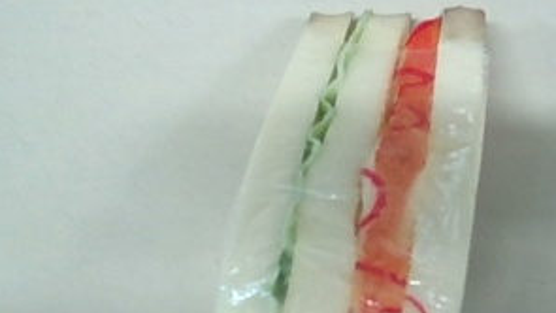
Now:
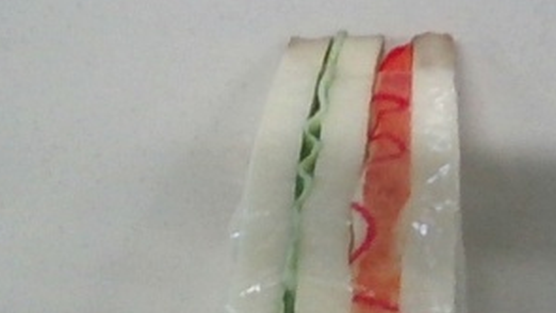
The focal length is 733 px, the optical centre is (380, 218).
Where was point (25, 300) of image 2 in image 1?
out of view
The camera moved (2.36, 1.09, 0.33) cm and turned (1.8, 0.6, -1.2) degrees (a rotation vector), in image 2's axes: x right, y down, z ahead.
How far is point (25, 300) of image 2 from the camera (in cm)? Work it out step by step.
Same point in image 1: out of view, so can't triangulate
Depth ≈ 22.5 cm
